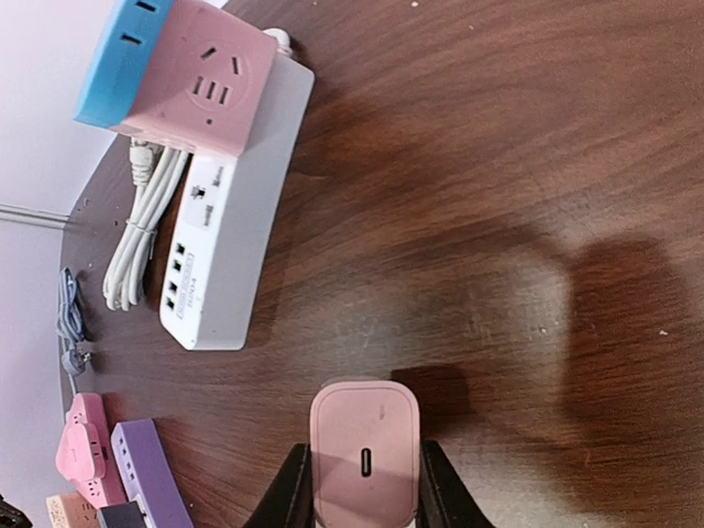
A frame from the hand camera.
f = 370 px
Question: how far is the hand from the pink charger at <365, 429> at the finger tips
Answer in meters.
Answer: 0.014 meters

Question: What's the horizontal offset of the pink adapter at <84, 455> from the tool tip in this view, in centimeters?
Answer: 30.2 centimeters to the left

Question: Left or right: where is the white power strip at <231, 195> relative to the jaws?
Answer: left

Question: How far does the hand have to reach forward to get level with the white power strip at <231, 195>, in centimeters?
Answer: 9.9 centimeters

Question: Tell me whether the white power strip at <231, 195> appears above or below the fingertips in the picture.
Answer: above

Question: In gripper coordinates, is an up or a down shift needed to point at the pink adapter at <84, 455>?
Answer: down

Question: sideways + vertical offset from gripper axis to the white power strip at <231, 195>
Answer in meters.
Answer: 0.060 meters to the left, 0.049 meters up

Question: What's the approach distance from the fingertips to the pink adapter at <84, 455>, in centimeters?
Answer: 12.0 centimeters

